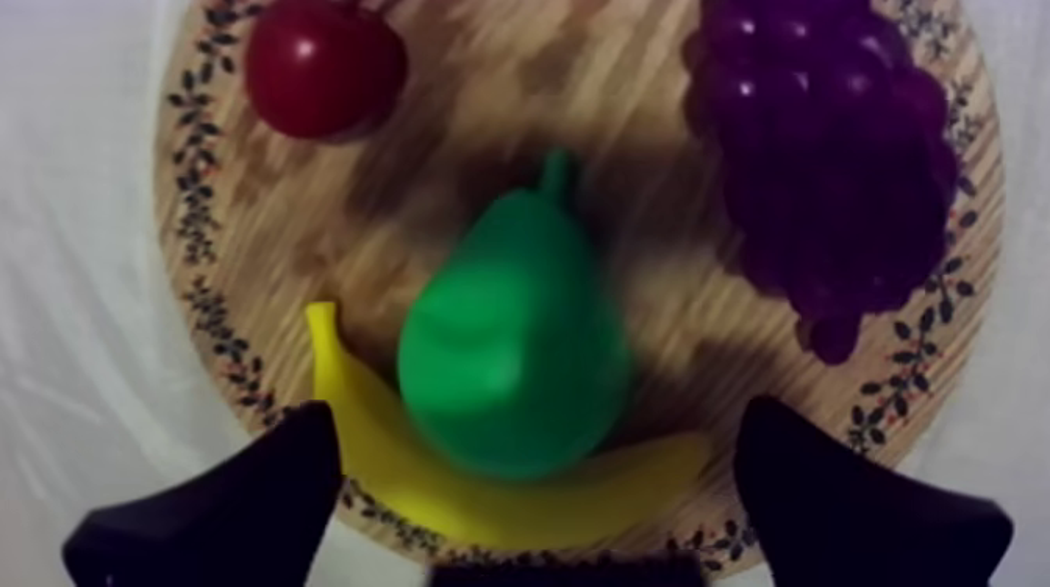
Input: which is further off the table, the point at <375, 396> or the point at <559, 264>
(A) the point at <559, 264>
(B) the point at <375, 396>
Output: A
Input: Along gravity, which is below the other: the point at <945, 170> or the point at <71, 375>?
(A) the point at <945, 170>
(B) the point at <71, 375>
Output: B
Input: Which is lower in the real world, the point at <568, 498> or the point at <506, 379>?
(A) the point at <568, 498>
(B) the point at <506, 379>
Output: A
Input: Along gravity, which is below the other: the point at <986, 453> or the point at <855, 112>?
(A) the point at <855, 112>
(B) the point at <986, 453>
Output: B
